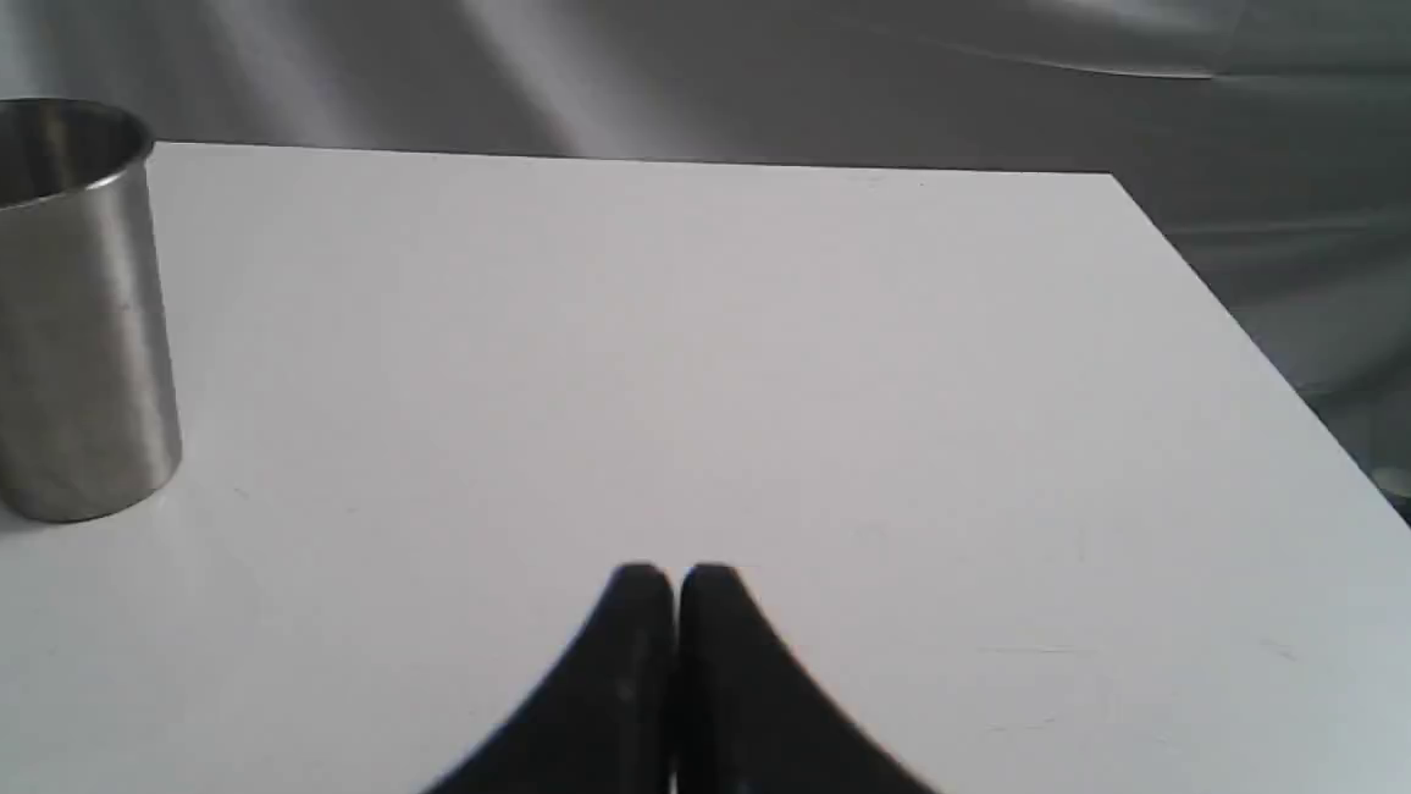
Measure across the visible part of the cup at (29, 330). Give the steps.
True span ≈ 13.6 cm
Edge pixels: (8, 100), (47, 522)
Apparent span = √((47 - 8)² + (522 - 100)²) = 424 px
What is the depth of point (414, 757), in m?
0.303
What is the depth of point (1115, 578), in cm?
39.5
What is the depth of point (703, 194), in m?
0.648
